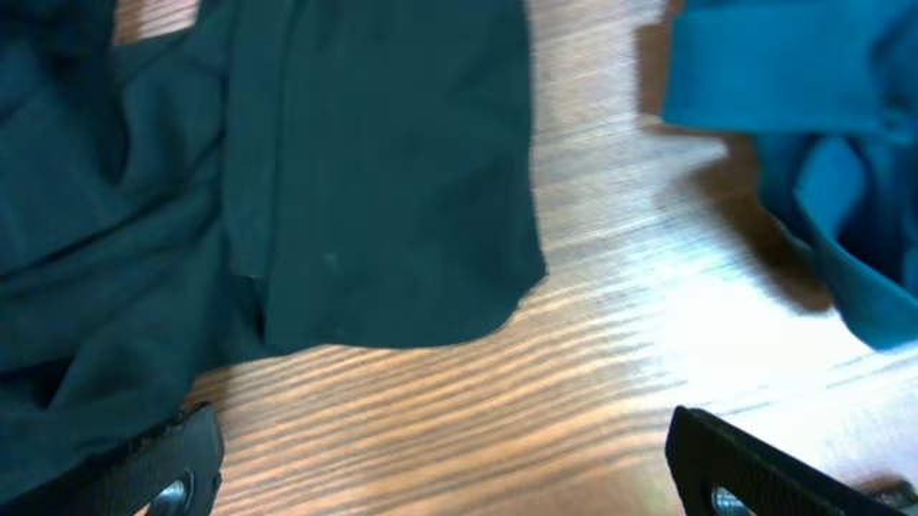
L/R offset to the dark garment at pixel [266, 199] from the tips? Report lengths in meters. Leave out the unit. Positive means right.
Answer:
-0.080
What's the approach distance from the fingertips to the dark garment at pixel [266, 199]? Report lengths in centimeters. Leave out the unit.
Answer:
11.6
